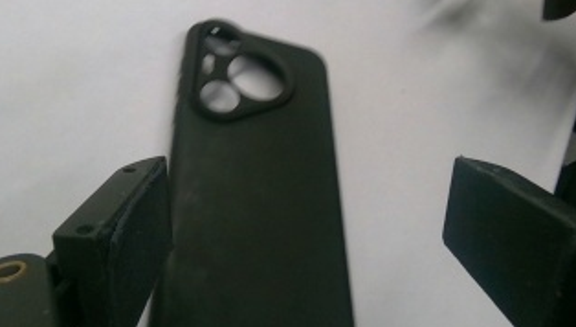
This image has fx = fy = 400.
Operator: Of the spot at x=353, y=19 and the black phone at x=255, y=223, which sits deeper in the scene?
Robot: spot at x=353, y=19
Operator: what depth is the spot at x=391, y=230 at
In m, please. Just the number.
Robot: 0.196
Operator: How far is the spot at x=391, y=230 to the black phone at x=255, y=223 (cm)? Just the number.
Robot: 7.4
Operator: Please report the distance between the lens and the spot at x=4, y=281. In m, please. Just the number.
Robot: 0.060
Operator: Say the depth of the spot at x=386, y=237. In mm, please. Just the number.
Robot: 193
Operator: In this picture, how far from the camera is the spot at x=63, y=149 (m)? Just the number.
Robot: 0.154
